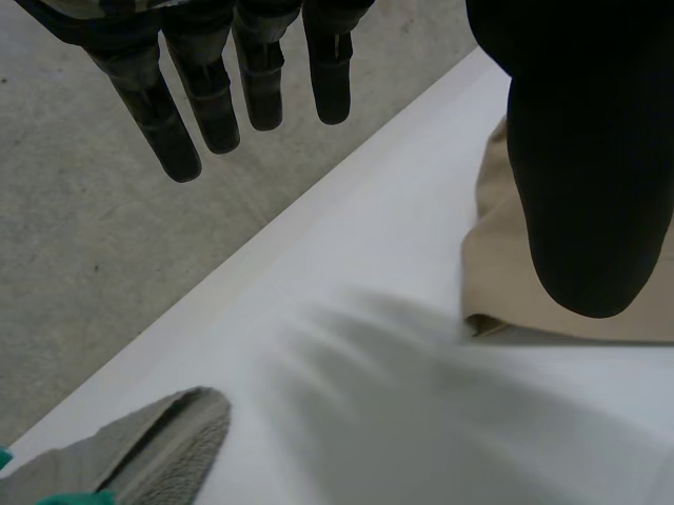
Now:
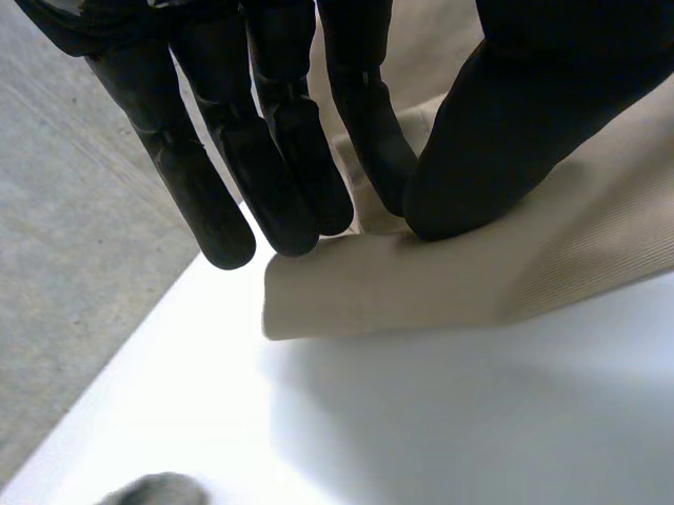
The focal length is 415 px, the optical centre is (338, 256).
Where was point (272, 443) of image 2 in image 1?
[271, 385]
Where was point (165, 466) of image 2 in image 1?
[209, 385]
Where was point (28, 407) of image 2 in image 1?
[115, 324]
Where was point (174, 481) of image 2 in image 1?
[214, 392]
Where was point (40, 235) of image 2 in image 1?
[144, 199]
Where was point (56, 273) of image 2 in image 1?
[150, 229]
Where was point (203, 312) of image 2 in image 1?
[250, 288]
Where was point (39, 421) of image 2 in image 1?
[120, 335]
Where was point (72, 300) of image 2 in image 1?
[157, 252]
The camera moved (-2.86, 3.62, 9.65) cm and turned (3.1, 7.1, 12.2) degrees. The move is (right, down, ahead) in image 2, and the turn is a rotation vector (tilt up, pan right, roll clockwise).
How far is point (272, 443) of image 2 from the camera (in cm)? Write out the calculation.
Same point in image 1: (271, 385)
Lens distortion: small
Without the rotation = (271, 385) rotated by (-3.1, -7.1, -12.2) degrees = (248, 431)
Shift in x = 248 - 272 = -24 px
Pixels from centre = 248 - 338 = -90 px
Depth = (focal length * move right - pixels from centre * move ahead) / shift = (415 * (-2.86) - (-90) * 9.65) / (-24) = (-1186.9 - (-868.5)) / (-24) = -318.4 / (-24) = 13.3 cm
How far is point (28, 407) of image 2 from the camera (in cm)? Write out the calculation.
Same point in image 1: (115, 324)
Lens distortion: small
Without the rotation = (115, 324) rotated by (-3.1, -7.1, -12.2) degrees = (65, 409)
Shift in x = 65 - 28 = 37 px
Pixels from centre = 65 - 338 = -273 px
Depth = (focal length * move right - pixels from centre * move ahead) / shift = (415 * (-2.86) - (-273) * 9.65) / 37 = (-1186.9 - (-2634.45)) / 37 = 1447.55 / 37 = 39.1 cm
